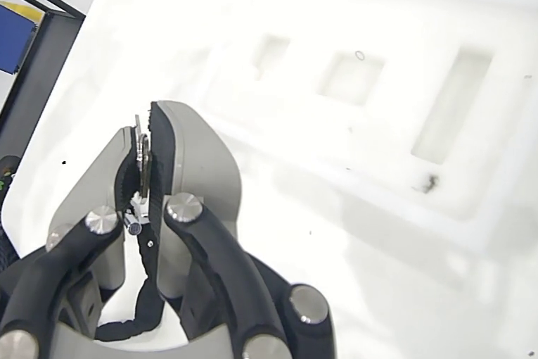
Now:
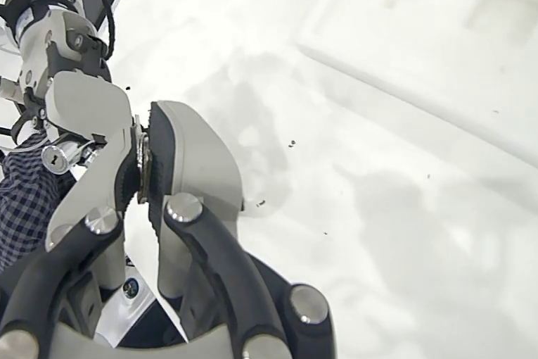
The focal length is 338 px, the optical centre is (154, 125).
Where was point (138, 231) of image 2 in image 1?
hidden
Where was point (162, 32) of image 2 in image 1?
[91, 109]
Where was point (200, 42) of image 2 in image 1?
[121, 117]
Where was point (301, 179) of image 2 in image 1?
hidden
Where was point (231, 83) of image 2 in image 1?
hidden
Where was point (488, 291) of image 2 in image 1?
[374, 346]
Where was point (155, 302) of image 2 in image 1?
out of view
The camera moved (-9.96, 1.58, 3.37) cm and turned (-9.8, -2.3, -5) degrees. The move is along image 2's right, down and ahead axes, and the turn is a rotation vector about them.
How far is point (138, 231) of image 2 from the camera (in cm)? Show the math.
In image 1: hidden, so can't triangulate
Estimated depth: about 53.5 cm
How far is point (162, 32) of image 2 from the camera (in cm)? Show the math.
In image 1: (91, 109)
Lens distortion: small
Corrected for the turn = (91, 109) rotated by (9.8, 2.3, 5) degrees = (108, 45)
Shift in x = 108 - 162 = -54 px
Pixels from centre = 108 - 154 = -46 px
Depth = (focal length * move right - pixels from centre * move ahead) / shift = (338 * (-9.96) - (-46) * 3.37) / (-54) = (-3366.48 - (-155.02)) / (-54) = -3211.46 / (-54) = 59.5 cm
